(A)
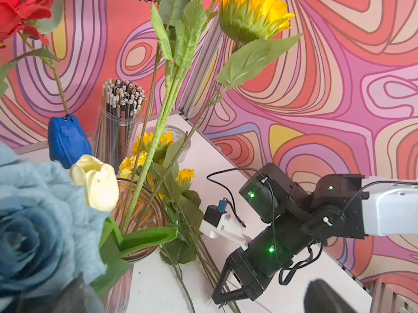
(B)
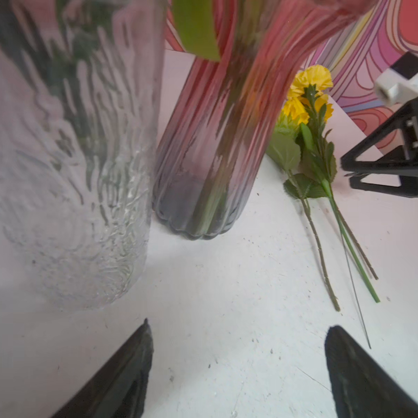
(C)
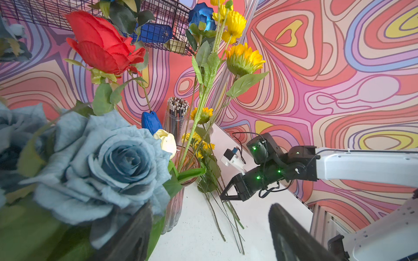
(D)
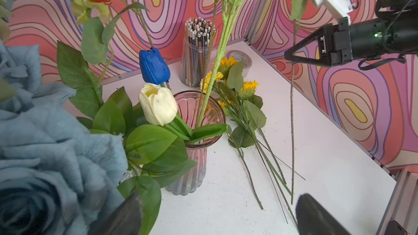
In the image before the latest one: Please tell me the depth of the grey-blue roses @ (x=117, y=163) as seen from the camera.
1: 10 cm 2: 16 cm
1: 10 cm
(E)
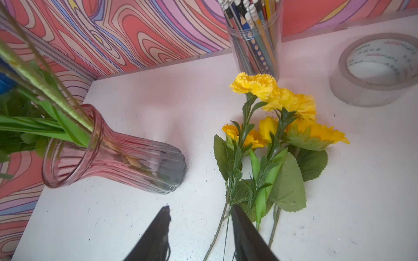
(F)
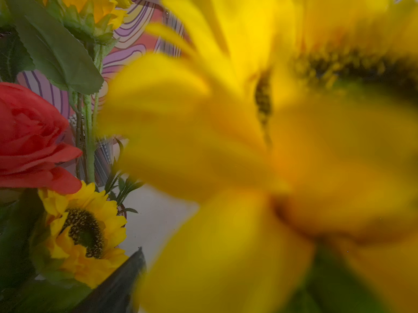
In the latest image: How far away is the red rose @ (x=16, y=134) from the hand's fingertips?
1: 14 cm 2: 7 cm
1: 14 cm
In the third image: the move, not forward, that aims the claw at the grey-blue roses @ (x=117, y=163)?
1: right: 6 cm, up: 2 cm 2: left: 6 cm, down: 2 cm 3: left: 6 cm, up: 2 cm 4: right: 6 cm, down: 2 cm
3: left: 6 cm, up: 2 cm
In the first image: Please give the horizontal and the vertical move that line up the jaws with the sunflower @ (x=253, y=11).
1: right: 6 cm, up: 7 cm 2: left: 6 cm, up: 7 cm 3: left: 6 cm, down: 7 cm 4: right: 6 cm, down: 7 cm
1: right: 6 cm, up: 7 cm
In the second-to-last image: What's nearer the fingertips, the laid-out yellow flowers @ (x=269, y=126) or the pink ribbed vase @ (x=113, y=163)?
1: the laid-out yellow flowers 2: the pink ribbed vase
2: the pink ribbed vase
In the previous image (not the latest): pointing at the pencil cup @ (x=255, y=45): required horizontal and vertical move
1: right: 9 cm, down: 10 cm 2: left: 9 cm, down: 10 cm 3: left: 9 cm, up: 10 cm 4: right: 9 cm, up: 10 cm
4: right: 9 cm, up: 10 cm
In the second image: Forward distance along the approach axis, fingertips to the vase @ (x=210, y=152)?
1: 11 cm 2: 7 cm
1: 11 cm
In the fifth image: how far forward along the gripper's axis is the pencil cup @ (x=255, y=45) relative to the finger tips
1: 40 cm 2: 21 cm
2: 21 cm
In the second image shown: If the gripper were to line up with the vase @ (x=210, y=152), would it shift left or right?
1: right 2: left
2: left
